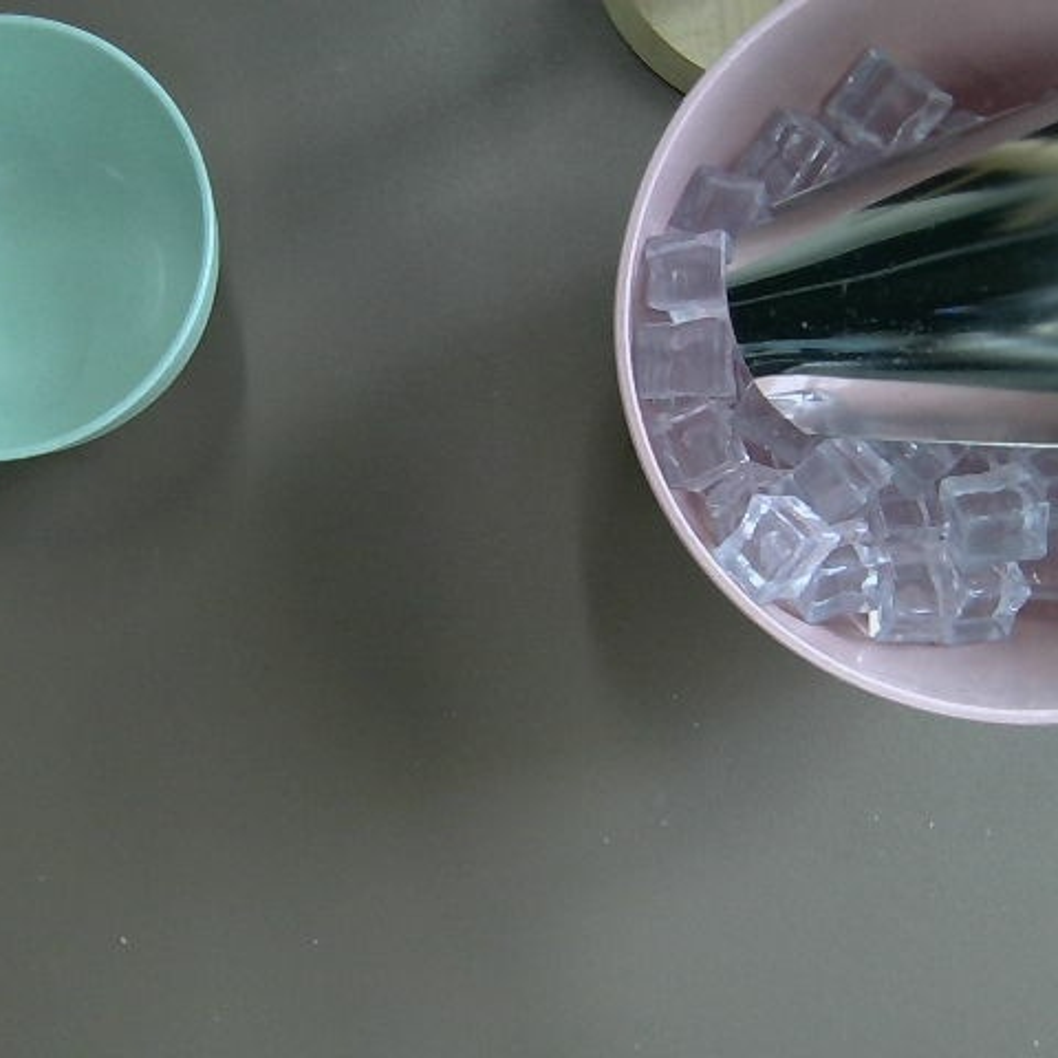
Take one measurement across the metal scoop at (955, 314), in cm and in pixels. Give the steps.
Physical span ≈ 8.1 cm
Endpoints: (955, 133), (955, 439)
Span in the image = 439 - 133 = 306 px
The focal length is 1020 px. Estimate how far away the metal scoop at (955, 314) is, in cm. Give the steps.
Distance from the camera = focal length * physical span / span in the image = 1020 * 8.1 / 306 = 27.0 cm
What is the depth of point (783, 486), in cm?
28.6
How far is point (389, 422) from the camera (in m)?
0.353
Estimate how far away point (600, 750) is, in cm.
34.6
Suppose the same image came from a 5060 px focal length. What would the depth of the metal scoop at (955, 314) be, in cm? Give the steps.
Distance from the camera = focal length * physical span / span in the image = 5060 * 8.1 / 306 = 133.9 cm
